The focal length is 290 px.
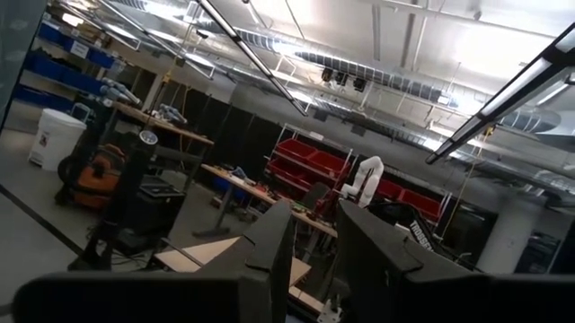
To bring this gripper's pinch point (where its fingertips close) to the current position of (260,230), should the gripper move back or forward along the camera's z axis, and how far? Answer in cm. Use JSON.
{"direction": "back", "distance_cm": 3.1}

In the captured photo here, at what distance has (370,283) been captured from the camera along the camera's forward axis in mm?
75

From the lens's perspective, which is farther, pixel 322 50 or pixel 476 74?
pixel 322 50

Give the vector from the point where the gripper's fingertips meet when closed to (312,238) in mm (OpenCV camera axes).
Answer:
(245, 807, 3126)

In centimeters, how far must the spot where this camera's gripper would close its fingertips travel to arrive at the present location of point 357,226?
2.8

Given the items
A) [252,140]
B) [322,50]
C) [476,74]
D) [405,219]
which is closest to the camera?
[405,219]

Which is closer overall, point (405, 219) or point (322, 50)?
point (405, 219)

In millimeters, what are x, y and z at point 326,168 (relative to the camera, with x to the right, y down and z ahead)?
(504, 57, 3939)

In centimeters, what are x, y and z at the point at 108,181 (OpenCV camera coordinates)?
(-165.8, 16.2, 264.3)

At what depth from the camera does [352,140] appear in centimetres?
471.7

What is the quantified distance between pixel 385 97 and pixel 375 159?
2002 millimetres

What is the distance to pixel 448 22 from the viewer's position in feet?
8.868

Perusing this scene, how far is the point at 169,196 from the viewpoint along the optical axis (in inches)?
97.49

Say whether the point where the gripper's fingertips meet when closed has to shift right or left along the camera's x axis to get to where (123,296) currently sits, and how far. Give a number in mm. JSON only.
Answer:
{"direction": "left", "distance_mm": 31}

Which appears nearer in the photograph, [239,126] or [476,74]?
[476,74]

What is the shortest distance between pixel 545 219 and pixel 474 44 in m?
2.924

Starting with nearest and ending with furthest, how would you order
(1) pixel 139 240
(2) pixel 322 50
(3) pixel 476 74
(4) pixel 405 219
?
(4) pixel 405 219, (1) pixel 139 240, (3) pixel 476 74, (2) pixel 322 50

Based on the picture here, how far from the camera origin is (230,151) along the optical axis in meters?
4.584

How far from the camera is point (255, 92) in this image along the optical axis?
16.488ft

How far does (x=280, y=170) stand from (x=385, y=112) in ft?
5.997

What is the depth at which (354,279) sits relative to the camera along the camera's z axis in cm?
8.7

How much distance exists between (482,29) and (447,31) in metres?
0.302

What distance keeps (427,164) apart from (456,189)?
559 millimetres

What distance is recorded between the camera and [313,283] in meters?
3.064

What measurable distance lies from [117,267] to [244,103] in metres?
3.450

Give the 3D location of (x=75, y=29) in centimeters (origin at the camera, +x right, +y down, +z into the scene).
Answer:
(-361.8, -229.0, 487.5)

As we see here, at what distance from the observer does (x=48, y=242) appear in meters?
2.024
